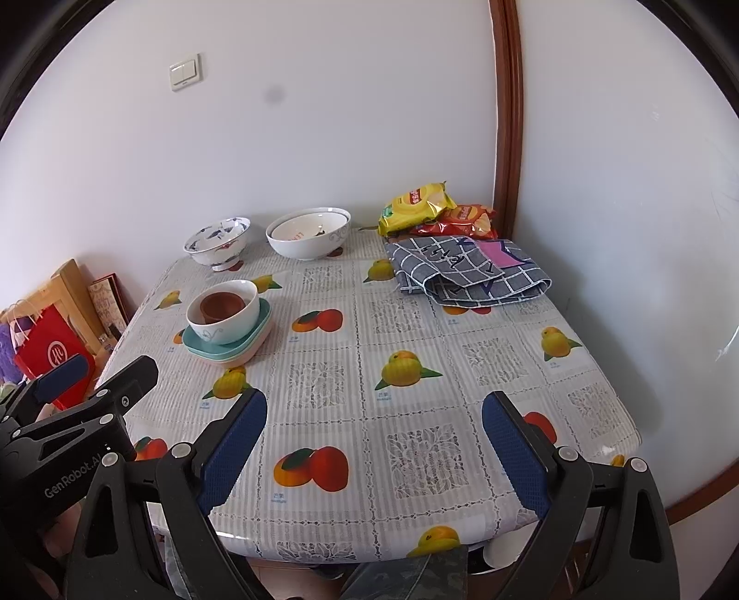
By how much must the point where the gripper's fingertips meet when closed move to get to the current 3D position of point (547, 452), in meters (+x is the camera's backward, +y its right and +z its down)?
(0.058, 0.054, 0.007)

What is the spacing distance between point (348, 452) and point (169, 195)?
0.792 m

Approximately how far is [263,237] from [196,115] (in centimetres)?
40.4

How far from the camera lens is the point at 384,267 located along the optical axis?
1.816 feet

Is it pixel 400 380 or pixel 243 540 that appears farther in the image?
pixel 400 380

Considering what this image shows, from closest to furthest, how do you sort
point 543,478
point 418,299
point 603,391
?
point 543,478, point 603,391, point 418,299

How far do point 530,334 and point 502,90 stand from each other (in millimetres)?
624

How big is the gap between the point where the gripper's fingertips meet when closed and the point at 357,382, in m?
0.236

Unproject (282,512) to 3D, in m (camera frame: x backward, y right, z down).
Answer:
(-0.230, -0.095, 0.203)

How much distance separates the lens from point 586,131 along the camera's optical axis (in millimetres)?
355

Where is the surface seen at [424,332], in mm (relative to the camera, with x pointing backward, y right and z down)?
(-421, 74, 26)

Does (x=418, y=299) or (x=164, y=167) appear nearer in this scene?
(x=418, y=299)

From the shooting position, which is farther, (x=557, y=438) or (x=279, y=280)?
(x=279, y=280)

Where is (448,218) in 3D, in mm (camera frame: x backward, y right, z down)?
(-604, 165, -218)

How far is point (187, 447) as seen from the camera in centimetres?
6.8

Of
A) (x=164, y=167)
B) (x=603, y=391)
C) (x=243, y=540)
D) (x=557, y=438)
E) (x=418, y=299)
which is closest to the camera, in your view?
(x=243, y=540)

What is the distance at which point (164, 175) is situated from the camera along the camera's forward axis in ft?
1.806

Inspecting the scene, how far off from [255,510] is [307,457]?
0.288 feet

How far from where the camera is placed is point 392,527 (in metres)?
0.219

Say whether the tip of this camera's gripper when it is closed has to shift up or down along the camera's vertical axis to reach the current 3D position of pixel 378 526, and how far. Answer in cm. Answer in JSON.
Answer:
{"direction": "down", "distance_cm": 16.8}

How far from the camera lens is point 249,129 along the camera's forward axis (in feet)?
1.765

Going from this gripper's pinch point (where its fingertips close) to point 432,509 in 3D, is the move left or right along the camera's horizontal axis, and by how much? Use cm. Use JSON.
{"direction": "right", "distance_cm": 5.6}

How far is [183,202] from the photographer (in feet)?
2.016

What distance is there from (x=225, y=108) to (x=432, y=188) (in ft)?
1.804

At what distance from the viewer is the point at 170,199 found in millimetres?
598

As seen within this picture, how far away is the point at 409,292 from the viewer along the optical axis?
0.481 metres

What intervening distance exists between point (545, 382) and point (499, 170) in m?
0.610
